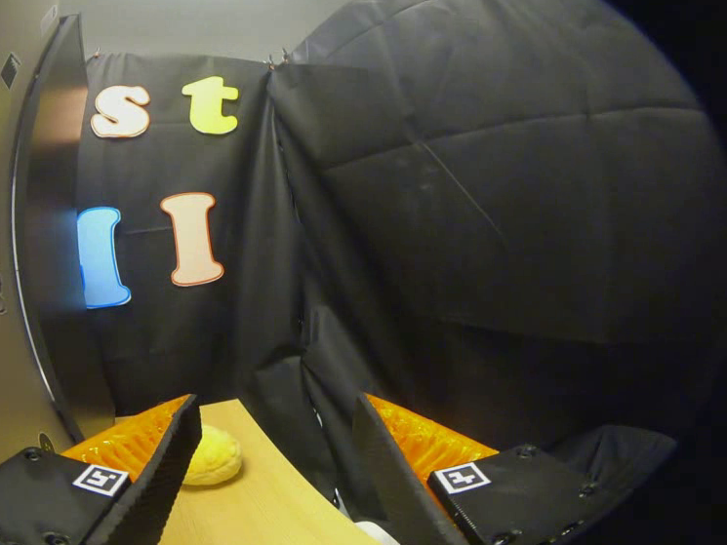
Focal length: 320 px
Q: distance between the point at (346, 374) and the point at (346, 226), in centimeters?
Around 47.4 centimeters.

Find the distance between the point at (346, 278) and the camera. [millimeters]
The point at (346, 278) sits about 859 millimeters away.

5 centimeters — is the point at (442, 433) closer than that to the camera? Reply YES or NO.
NO

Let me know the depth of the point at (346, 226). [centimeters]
85.9 centimeters from the camera.

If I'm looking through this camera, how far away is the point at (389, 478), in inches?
3.5 inches or so.

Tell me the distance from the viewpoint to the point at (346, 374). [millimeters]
The depth is 849 millimeters.

